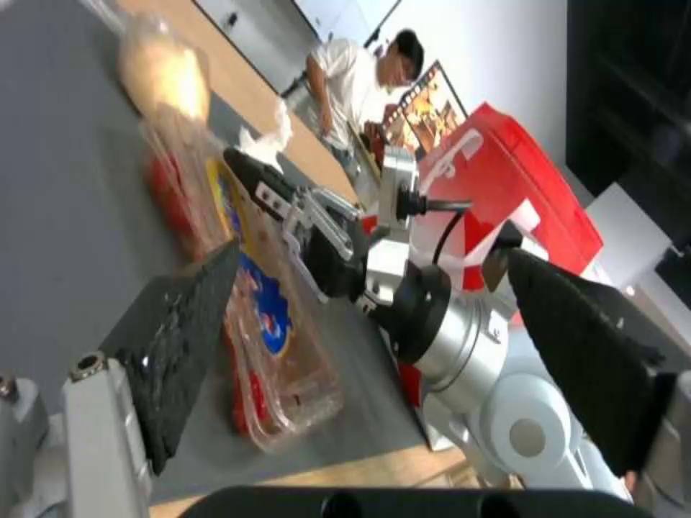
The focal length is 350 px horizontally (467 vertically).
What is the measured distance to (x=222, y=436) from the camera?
0.213 metres

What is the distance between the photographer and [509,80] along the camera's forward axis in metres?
4.084

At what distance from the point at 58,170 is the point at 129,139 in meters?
0.074

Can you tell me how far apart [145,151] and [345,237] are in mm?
176

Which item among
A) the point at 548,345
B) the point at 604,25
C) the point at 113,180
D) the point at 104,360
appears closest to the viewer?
the point at 104,360

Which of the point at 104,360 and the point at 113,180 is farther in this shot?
the point at 113,180

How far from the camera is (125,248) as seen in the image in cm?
22.3

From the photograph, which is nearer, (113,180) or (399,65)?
(113,180)

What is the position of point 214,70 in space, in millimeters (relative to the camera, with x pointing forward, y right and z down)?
(541, -201, -223)

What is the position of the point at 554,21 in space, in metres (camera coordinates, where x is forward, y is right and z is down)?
(3.807, 2.313, -1.980)

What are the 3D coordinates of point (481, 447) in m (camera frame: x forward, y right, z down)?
(0.281, 0.111, 0.113)

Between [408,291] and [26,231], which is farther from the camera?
[408,291]

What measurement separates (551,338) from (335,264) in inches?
6.51

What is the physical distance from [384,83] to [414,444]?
2.033 meters

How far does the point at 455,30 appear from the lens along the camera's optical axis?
11.447ft

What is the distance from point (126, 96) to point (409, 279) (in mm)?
270

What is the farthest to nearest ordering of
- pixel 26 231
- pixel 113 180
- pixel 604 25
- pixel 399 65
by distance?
pixel 604 25 > pixel 399 65 > pixel 113 180 > pixel 26 231

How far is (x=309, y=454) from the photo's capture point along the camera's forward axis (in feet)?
0.880

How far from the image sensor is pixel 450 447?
0.517m

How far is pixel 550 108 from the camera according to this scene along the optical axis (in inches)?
180.15

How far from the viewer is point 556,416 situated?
247 millimetres

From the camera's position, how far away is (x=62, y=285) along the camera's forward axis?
0.179 metres

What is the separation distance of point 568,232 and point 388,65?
6.446 feet
